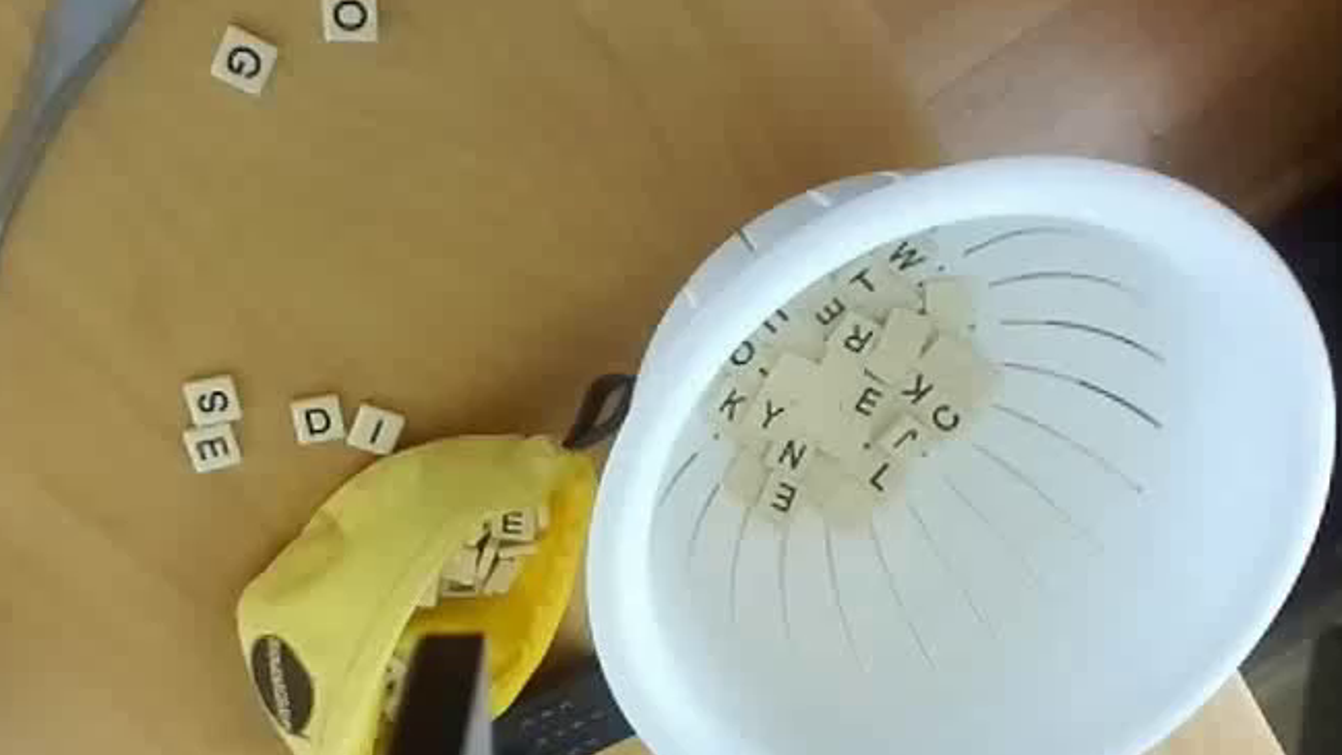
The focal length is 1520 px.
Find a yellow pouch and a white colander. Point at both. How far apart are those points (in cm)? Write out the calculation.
Yellow pouch: pixel (336, 621), depth ≈ 61.4 cm
White colander: pixel (906, 658), depth ≈ 61.9 cm
Difference across the image ≈ 23.3 cm
Depth difference = 61.9 - 61.4 = 0.5 cm
Total distance = √(difference across the image² + depth difference²) = √(23.3² + 0.5²) = 23.3 cm
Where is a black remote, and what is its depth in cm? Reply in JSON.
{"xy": [567, 720], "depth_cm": 69.3}
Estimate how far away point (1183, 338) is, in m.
0.542
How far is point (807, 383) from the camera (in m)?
0.617
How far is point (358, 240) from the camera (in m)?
0.586
